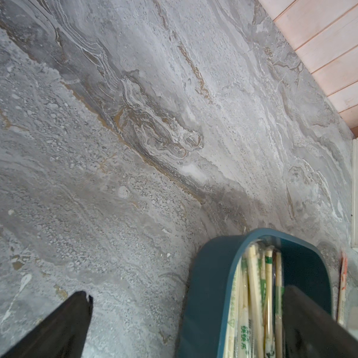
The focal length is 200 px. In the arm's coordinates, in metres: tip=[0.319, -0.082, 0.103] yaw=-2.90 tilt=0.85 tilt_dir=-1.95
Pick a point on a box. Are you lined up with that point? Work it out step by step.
Box: at (207, 295)
Spot straight below the gripper: (126, 266)
Error right in the picture ≈ 0.053 m
Error up in the picture ≈ -0.020 m
Picture right, in the arm's axes = (cos(yaw), sin(yaw)) = (cos(-2.90), sin(-2.90)) = (-0.971, -0.239)
Picture up, in the arm's axes = (-sin(yaw), cos(yaw)) = (0.239, -0.971)
Move = error right × picture right + error up × picture up = 0.053 × (-0.971, -0.239) + (-0.020) × (0.239, -0.971) = (-0.056, 0.007) m
Target = tip + move = (0.319, -0.082) + (-0.056, 0.007) = (0.263, -0.075) m
Length of the move = √((-0.056)² + 0.007²) = 0.056 m
Lined up (within 0.02 m)? 0.056 ≥ 0.02, so no
